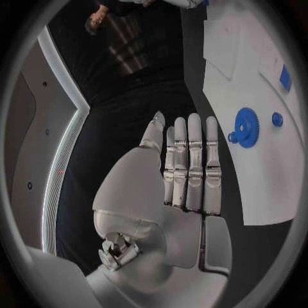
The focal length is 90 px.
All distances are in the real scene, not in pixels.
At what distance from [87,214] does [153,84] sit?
4.921 feet

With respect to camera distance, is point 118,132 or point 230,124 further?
point 118,132

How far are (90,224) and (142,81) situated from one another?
1.50 metres

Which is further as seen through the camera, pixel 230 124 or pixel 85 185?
pixel 85 185

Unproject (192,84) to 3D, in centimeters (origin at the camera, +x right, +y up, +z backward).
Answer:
(21.5, 32.7, -41.9)

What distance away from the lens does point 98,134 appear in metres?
0.97

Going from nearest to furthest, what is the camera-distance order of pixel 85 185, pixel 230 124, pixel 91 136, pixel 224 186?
pixel 230 124 → pixel 224 186 → pixel 85 185 → pixel 91 136

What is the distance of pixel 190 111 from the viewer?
2.524 feet

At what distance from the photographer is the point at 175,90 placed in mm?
923

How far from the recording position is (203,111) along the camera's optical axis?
1.106 ft

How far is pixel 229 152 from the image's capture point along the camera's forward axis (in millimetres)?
190

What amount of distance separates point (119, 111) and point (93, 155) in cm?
53.6

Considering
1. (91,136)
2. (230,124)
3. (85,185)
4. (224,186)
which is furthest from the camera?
(91,136)

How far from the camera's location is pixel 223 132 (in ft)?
0.64

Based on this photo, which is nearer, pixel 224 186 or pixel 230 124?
pixel 230 124

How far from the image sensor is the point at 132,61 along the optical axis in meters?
0.83

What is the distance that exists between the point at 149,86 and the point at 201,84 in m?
0.97

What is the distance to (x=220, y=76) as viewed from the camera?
0.16 metres

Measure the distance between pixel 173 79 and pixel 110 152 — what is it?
1.09 metres

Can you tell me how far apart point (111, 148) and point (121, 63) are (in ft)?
2.86

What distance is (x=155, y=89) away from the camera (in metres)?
1.01

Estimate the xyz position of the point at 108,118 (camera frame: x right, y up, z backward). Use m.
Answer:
(-0.626, 0.383, -1.030)

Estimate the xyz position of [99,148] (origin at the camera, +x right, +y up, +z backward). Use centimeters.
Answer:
(-65.4, 5.1, -88.5)
